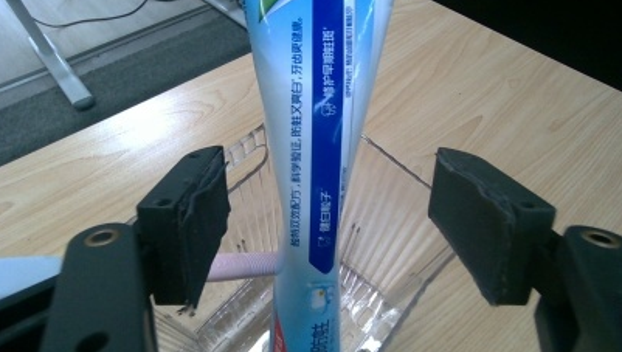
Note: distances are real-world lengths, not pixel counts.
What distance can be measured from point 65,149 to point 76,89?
107.6cm

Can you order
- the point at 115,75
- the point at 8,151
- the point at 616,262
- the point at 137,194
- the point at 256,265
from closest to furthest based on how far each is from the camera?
the point at 616,262 < the point at 256,265 < the point at 137,194 < the point at 8,151 < the point at 115,75

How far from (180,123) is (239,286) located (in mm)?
158

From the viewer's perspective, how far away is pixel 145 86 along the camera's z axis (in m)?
1.204

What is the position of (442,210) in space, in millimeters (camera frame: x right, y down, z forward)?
(38, 10, 98)

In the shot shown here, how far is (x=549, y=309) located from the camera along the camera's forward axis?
6.8 centimetres

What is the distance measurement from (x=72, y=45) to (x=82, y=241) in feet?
5.298

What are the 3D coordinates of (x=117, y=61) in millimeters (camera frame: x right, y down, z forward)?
(-741, -438, 1271)

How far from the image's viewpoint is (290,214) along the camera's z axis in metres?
0.124

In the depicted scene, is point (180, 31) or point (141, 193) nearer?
point (141, 193)

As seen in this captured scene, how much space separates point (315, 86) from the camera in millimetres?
112

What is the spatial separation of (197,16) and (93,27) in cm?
42.4

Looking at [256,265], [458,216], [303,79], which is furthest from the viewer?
[256,265]

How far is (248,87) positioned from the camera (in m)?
0.327

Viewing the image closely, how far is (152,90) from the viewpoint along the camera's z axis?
3.914ft

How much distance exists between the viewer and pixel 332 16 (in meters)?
0.104

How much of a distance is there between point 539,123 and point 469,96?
0.068 m

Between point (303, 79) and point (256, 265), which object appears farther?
point (256, 265)

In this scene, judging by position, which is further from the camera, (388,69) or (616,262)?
(388,69)

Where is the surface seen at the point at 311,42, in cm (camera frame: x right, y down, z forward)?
(0.0, -4.3, 10.7)

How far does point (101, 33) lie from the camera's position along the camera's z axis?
1.363m

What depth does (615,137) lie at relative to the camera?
1.028ft
